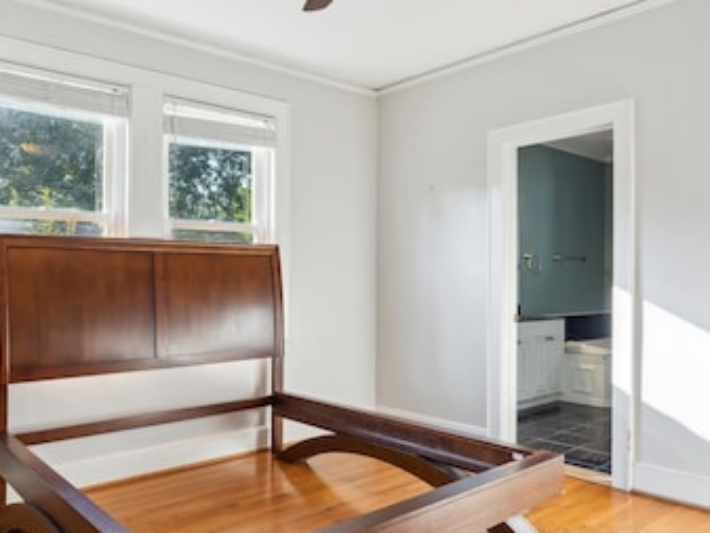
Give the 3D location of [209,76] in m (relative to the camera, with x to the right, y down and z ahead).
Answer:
(-0.89, -1.17, 4.01)

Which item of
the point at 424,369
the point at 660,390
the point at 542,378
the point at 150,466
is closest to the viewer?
the point at 660,390

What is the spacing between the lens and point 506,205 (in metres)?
3.94

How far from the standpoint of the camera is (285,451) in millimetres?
3804

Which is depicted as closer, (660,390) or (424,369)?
(660,390)

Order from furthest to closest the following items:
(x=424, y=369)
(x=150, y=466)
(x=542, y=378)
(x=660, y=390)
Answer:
1. (x=542, y=378)
2. (x=424, y=369)
3. (x=150, y=466)
4. (x=660, y=390)

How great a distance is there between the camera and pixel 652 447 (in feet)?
10.1

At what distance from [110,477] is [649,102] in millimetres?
3563

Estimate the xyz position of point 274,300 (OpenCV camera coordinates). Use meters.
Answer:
(-0.48, 0.22, 3.84)

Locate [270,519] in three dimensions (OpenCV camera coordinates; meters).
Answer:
(-0.39, 1.21, 2.91)

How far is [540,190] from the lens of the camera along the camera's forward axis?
5639 mm

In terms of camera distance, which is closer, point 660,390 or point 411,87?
point 660,390

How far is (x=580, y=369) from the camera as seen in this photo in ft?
17.9

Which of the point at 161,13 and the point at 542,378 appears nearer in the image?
the point at 161,13

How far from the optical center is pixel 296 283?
4.32m

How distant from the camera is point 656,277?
311 centimetres

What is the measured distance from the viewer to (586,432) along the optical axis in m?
4.43

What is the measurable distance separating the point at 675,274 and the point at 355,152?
2.51 m

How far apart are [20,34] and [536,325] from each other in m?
4.18

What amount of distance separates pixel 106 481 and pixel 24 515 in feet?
3.65

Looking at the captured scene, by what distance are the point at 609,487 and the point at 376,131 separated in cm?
306

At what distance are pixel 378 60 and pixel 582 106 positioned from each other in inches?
55.8

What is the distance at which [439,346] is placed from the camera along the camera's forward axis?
4.34 metres
